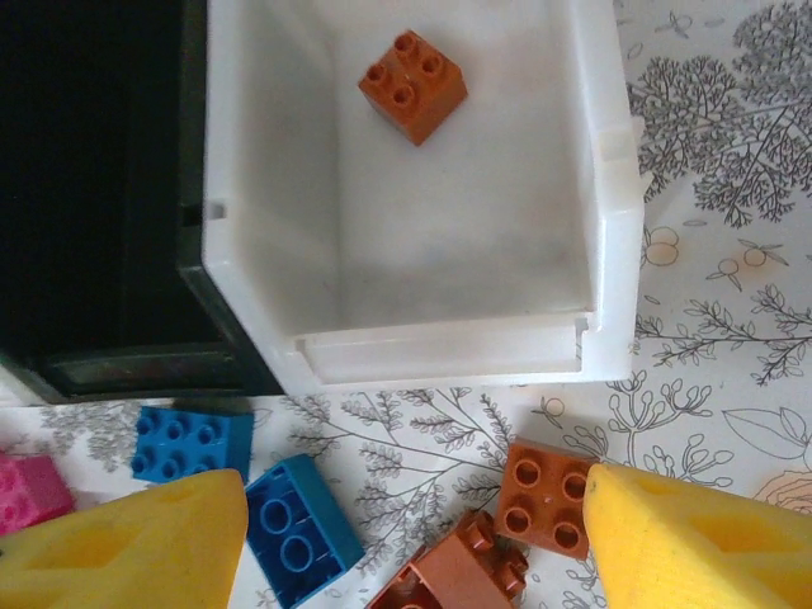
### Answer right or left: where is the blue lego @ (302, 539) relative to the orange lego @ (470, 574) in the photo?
Left

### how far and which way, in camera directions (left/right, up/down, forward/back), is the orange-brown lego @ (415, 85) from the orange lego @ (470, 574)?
Left 1.7 cm, up 17.5 cm and forward 4.1 cm

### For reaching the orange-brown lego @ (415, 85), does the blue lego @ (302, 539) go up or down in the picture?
Up

